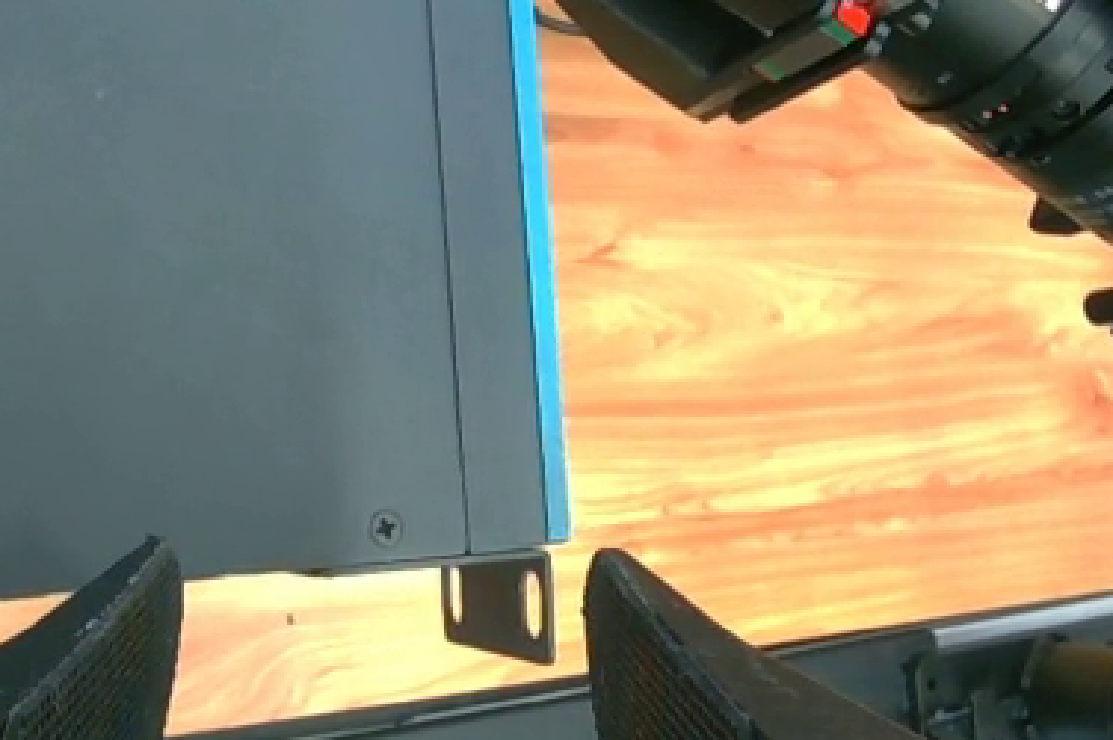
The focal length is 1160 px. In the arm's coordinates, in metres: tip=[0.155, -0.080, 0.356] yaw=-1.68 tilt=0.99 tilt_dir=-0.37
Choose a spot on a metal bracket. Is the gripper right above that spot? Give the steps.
Metal bracket: pixel (498, 599)
Spot straight below the gripper: (304, 549)
Error right in the image ~ 0.040 m
Error up in the image ~ -0.011 m
Image right, in the arm's axes = (cos(yaw), sin(yaw)) = (cos(-1.68), sin(-1.68)) = (-0.109, -0.994)
Image up, in the arm's axes = (-sin(yaw), cos(yaw)) = (0.994, -0.109)
Move = error right * image right + error up * image up = 0.040 * (-0.109, -0.994) + (-0.011) * (0.994, -0.109) = (-0.015, -0.039) m
New position = tip + move = (0.155, -0.080) + (-0.015, -0.039) = (0.140, -0.119) m
Distance to move = sqrt((-0.015)**2 + (-0.039)**2) = 0.042 m
Lined up (within 0.02 m)? 0.042 >= 0.02, so no
